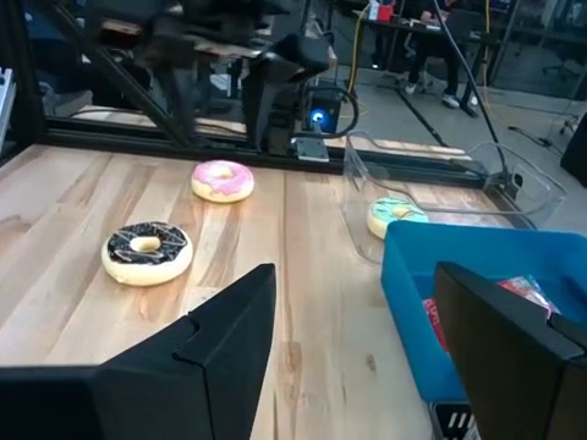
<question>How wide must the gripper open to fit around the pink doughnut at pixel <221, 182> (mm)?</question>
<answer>80 mm</answer>
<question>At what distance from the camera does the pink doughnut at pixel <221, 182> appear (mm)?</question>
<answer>524 mm</answer>
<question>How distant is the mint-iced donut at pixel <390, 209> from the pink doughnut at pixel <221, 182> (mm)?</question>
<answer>223 mm</answer>
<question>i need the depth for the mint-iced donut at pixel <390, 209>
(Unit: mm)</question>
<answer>508 mm</answer>
